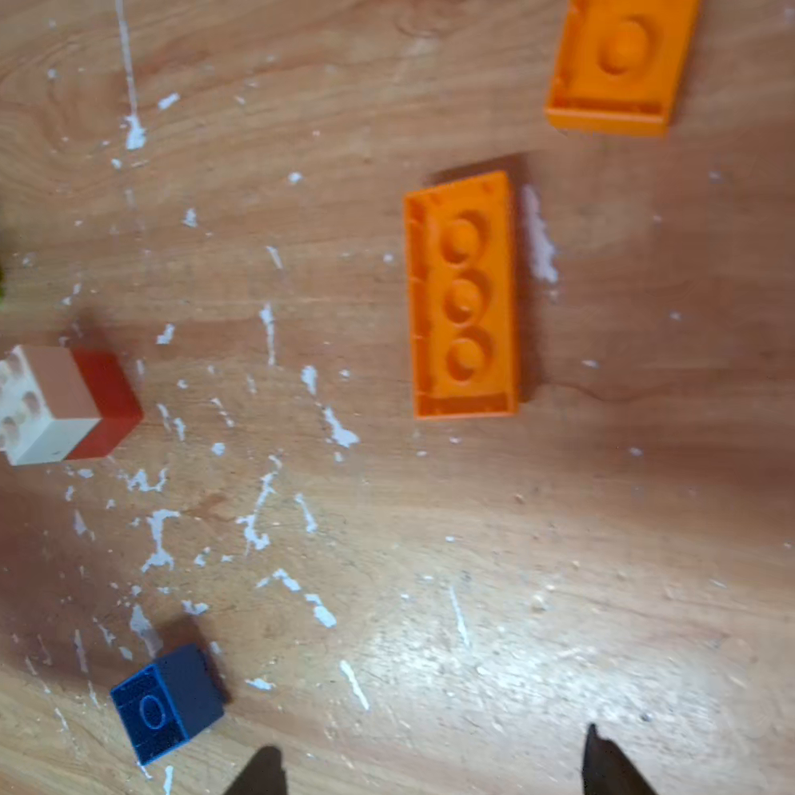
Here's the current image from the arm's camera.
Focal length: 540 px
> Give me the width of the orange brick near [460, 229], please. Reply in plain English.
The real-world width of the orange brick near [460, 229] is close to 32 millimetres.
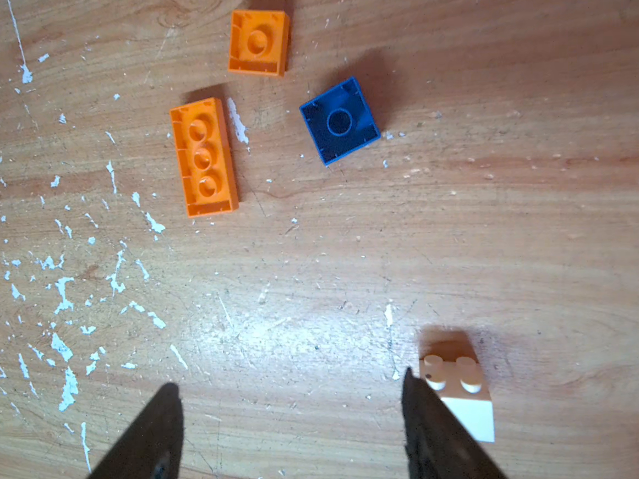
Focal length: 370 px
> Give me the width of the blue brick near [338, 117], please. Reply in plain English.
The real-world width of the blue brick near [338, 117] is close to 32 millimetres.
